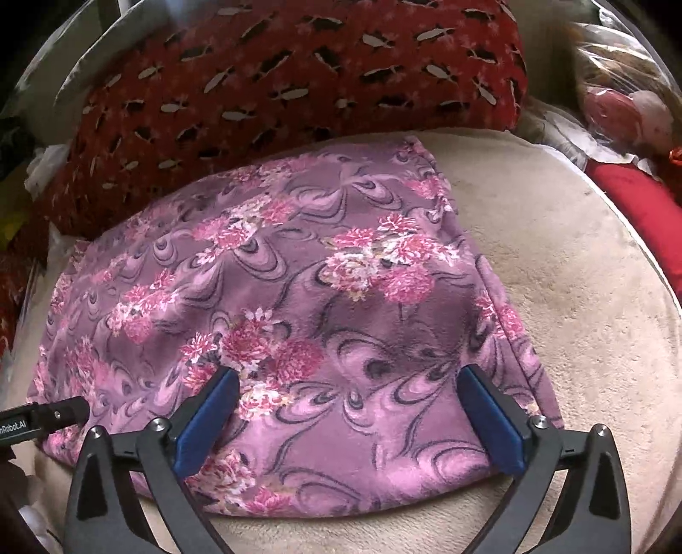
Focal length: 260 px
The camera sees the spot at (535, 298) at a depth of twelve centimetres.
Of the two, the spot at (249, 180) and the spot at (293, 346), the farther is the spot at (249, 180).
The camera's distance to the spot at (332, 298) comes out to thirteen centimetres.
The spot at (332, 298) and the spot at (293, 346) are three centimetres apart.
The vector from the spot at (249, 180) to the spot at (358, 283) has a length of fifteen centimetres.
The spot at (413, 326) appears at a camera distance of twelve centimetres.
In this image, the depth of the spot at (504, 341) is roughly eleven centimetres.
